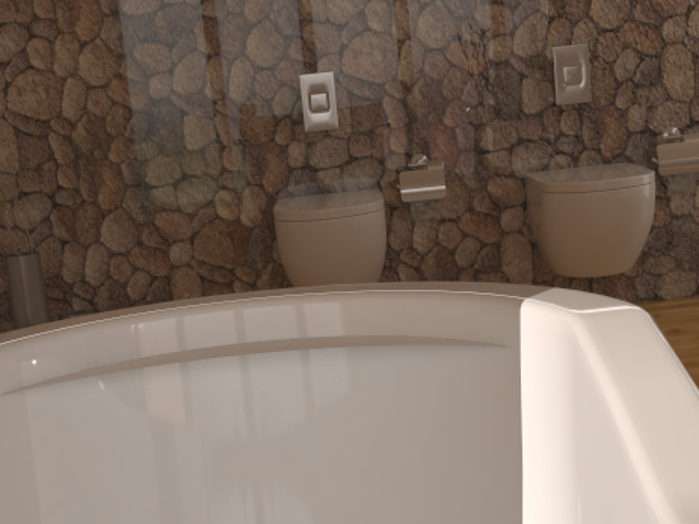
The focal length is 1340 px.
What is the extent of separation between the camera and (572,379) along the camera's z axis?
140 centimetres

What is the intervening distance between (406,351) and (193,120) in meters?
3.23

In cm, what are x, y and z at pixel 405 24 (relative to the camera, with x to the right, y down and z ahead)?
(19, -82, 472)

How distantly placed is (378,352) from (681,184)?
10.6ft

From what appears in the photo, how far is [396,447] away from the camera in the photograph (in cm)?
166

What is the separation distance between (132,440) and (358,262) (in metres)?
2.77

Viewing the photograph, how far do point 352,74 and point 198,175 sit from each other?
2.13 ft

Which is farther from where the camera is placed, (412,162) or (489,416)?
(412,162)

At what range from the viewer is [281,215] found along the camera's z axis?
437 cm

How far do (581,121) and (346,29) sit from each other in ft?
2.90

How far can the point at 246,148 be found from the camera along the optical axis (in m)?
4.77

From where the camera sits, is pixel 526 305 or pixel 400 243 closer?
pixel 526 305

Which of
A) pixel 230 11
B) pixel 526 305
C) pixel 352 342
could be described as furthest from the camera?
pixel 230 11

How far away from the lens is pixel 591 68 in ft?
15.6

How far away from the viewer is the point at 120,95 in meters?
4.74

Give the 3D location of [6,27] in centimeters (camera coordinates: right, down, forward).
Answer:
(-120, -82, 470)

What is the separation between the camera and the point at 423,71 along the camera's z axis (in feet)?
15.6

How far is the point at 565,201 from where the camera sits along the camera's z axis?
4.36m

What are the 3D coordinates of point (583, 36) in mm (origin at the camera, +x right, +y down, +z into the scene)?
(804, -772, 4742)

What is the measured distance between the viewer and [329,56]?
4735 millimetres

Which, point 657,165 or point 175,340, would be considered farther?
point 657,165

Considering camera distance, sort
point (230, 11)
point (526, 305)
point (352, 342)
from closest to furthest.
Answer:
1. point (526, 305)
2. point (352, 342)
3. point (230, 11)

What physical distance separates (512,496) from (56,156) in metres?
3.50
